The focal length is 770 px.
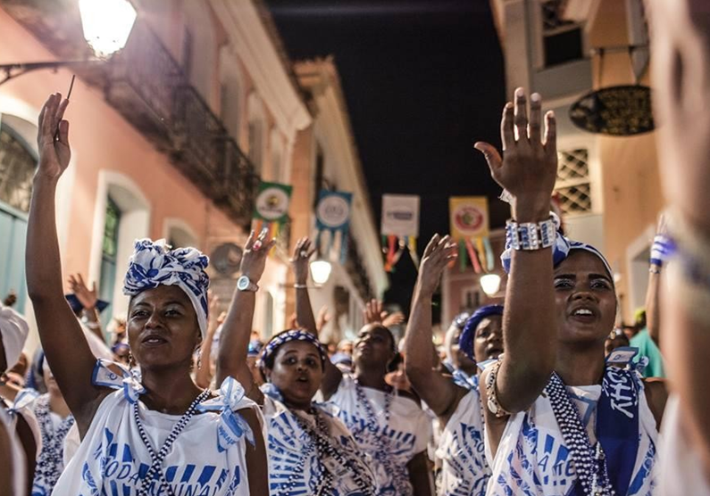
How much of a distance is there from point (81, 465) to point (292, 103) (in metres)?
18.7

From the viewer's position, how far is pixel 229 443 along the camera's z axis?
2.65 m

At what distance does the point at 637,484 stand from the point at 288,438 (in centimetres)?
227

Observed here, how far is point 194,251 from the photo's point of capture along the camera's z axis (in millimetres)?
2982

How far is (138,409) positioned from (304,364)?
6.22ft

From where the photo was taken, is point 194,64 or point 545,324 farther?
point 194,64

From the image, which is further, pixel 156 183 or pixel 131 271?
pixel 156 183

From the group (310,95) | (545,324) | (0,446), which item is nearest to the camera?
(545,324)

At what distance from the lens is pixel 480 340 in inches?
176

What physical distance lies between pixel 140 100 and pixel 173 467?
335 inches

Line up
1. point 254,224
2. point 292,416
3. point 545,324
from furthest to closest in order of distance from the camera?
point 254,224 > point 292,416 > point 545,324

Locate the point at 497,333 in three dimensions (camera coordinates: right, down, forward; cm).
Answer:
(82, 49, 441)

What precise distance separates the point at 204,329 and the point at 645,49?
9015mm

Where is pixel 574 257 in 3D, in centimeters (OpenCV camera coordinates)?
(72, 3, 251)

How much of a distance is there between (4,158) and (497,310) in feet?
18.5

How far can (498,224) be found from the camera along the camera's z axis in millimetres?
31516

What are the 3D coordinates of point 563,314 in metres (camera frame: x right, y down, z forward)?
(0.67, 0.21, 2.47)

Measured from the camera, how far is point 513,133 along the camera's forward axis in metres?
1.88

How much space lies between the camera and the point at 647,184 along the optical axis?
10.4 m

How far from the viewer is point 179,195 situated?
12.8m

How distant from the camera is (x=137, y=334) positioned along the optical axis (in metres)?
2.79

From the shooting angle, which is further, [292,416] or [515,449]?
[292,416]

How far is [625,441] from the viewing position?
2266 mm
